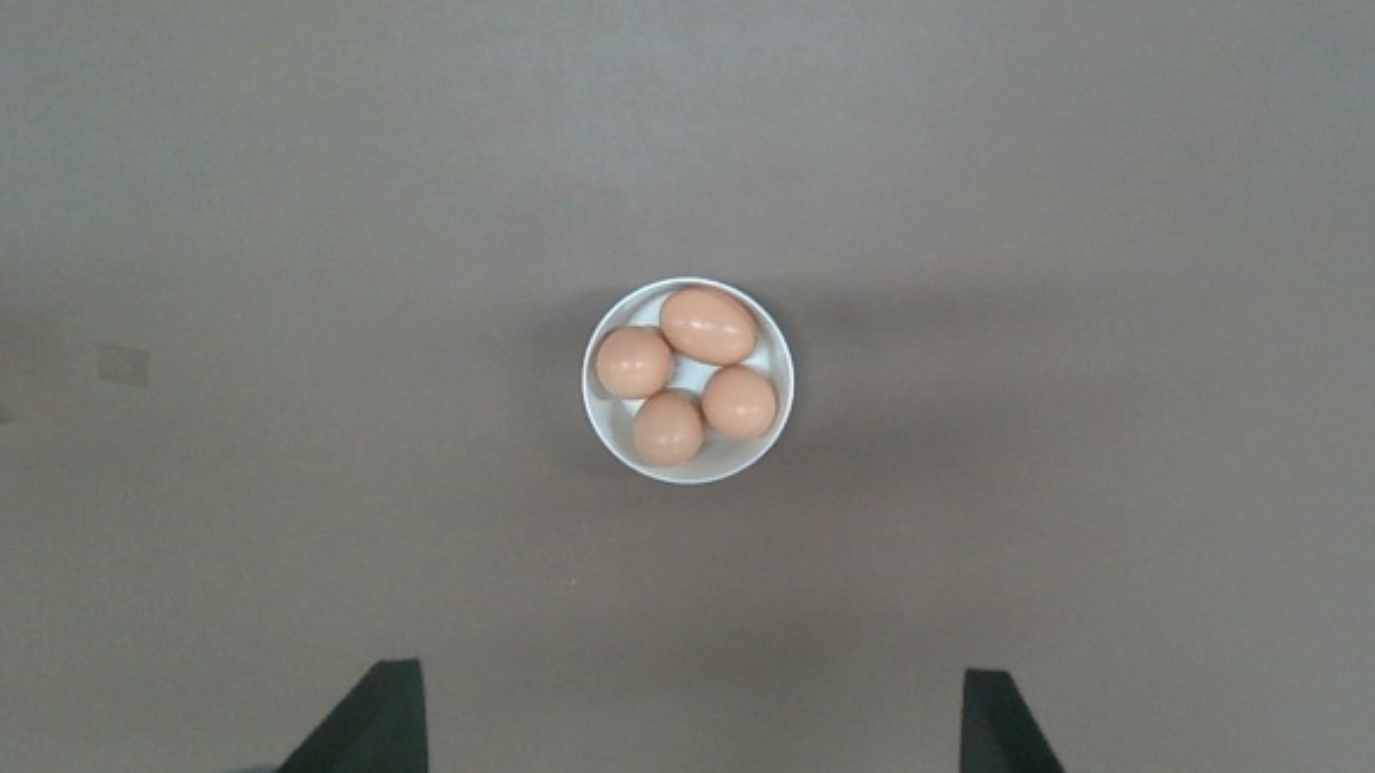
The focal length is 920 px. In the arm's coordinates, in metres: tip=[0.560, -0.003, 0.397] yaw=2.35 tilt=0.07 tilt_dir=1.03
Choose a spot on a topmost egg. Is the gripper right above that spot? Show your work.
Topmost egg: at (705, 322)
Where the gripper would land: (725, 346)
Offset right in the picture: about -0.011 m
Offset up in the picture: about 0.014 m
Picture right, in the arm's axes = (cos(yaw), sin(yaw)) = (cos(2.35), sin(2.35)) = (-0.703, 0.711)
Picture up, in the arm's axes = (-sin(yaw), cos(yaw)) = (-0.711, -0.703)
Move = offset right * picture right + offset up * picture up = -0.011 * (-0.703, 0.711) + 0.014 * (-0.711, -0.703) = (-0.002, -0.018) m
New position = tip + move = (0.560, -0.003) + (-0.002, -0.018) = (0.558, -0.021) m
Distance to move = sqrt((-0.002)^2 + (-0.018)^2) = 0.018 m
Lined up (within 0.02 m)? 0.018 < 0.02, so yes
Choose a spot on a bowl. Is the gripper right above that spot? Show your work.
Bowl: at (726, 457)
Where the gripper would land: (725, 346)
Offset right in the picture: about 0.000 m
Offset up in the picture: about -0.066 m
Picture right, in the arm's axes = (cos(yaw), sin(yaw)) = (cos(2.35), sin(2.35)) = (-0.703, 0.711)
Picture up, in the arm's axes = (-sin(yaw), cos(yaw)) = (-0.711, -0.703)
Move = offset right * picture right + offset up * picture up = 0.000 * (-0.703, 0.711) + (-0.066) * (-0.711, -0.703) = (0.047, 0.046) m
New position = tip + move = (0.560, -0.003) + (0.047, 0.046) = (0.607, 0.043) m
Distance to move = sqrt(0.047^2 + 0.046^2) = 0.066 m
Lined up (within 0.02 m)? 0.066 >= 0.02, so no
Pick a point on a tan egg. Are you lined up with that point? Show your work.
Tan egg: at (738, 393)
Where the gripper would land: (725, 346)
Offset right in the picture: about 0.007 m
Offset up in the picture: about -0.026 m
Picture right, in the arm's axes = (cos(yaw), sin(yaw)) = (cos(2.35), sin(2.35)) = (-0.703, 0.711)
Picture up, in the arm's axes = (-sin(yaw), cos(yaw)) = (-0.711, -0.703)
Move = offset right * picture right + offset up * picture up = 0.007 * (-0.703, 0.711) + (-0.026) * (-0.711, -0.703) = (0.014, 0.023) m
New position = tip + move = (0.560, -0.003) + (0.014, 0.023) = (0.574, 0.020) m
Distance to move = sqrt(0.014^2 + 0.023^2) = 0.027 m
Lined up (within 0.02 m)? 0.027 >= 0.02, so no
